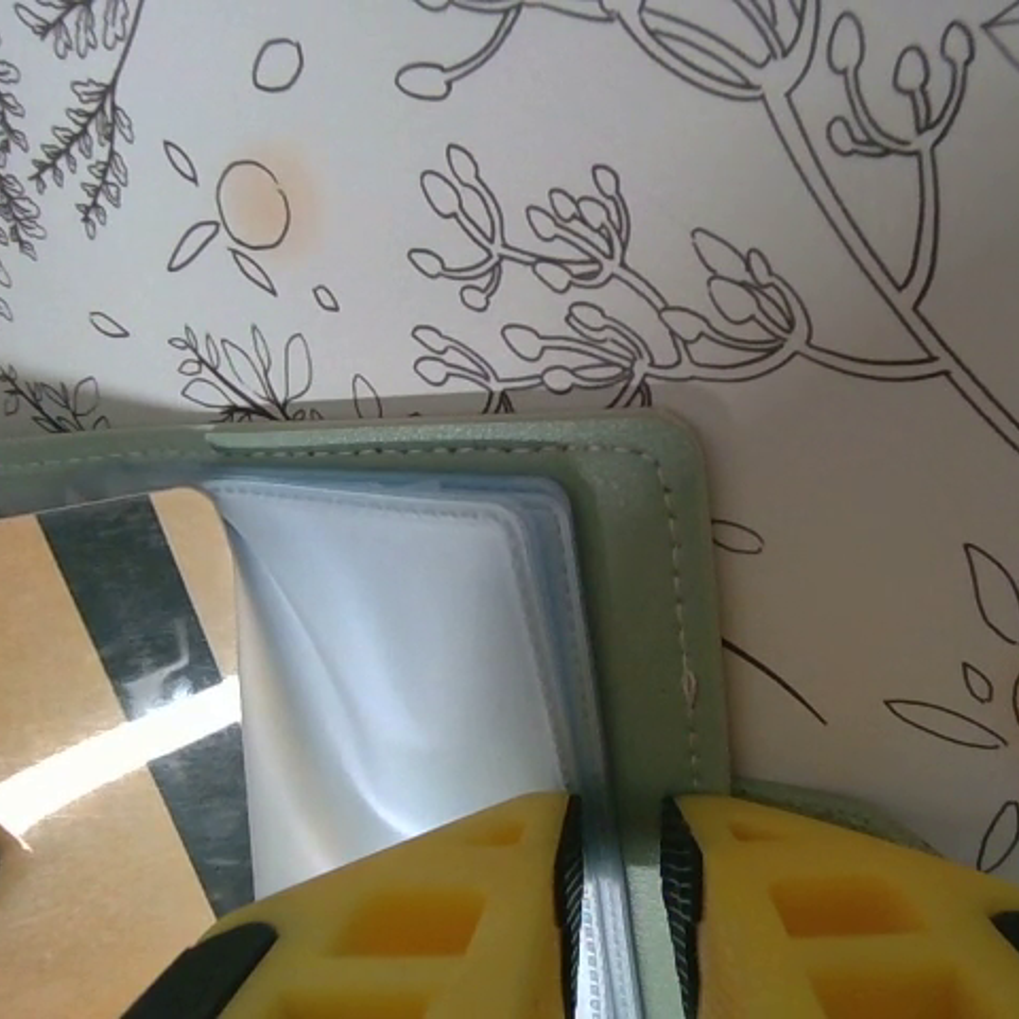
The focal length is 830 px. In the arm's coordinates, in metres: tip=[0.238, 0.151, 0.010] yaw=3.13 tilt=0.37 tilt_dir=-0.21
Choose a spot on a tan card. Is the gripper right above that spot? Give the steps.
Tan card: pixel (62, 680)
Where the gripper would land: (630, 824)
Gap right in the picture ~ -0.076 m
Gap up in the picture ~ 0.008 m
Picture right, in the arm's axes = (cos(yaw), sin(yaw)) = (cos(3.13), sin(3.13)) = (-1.000, 0.012)
Picture up, in the arm's axes = (-sin(yaw), cos(yaw)) = (-0.012, -1.000)
Move = gap right * picture right + gap up * picture up = -0.076 * (-1.000, 0.012) + 0.008 * (-0.012, -1.000) = (0.076, -0.009) m
New position = tip + move = (0.238, 0.151) + (0.076, -0.009) = (0.314, 0.142) m
Distance to move = sqrt(0.076**2 + (-0.009)**2) = 0.077 m
Lined up (within 0.02 m)? 0.077 >= 0.02, so no
